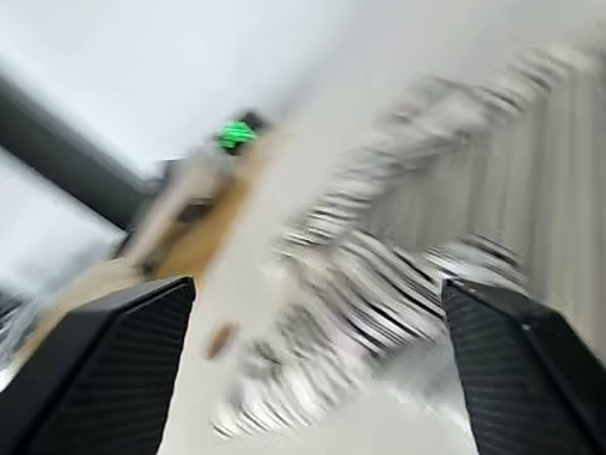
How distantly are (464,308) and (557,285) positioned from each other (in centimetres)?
13.6

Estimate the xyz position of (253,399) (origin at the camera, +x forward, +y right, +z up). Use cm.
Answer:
(31.3, -3.7, -13.0)

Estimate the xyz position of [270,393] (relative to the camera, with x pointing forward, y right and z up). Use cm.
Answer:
(30.2, -2.4, -12.2)

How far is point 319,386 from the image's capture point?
267mm

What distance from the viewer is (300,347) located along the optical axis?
0.309m

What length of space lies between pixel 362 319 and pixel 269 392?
0.093 meters

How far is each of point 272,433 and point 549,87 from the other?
0.297 meters

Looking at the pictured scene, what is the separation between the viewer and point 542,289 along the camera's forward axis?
0.195m

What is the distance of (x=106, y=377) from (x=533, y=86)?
32.6cm

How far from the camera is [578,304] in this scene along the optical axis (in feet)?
0.584

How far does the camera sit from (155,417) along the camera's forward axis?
7.9cm

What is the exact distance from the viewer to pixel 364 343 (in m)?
0.260

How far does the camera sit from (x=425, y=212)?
0.982 feet

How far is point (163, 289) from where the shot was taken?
8.8 cm

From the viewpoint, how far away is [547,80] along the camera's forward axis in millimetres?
293

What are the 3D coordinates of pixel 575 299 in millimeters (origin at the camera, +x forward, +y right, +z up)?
(180, 121, -32)

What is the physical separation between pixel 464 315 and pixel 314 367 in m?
0.214
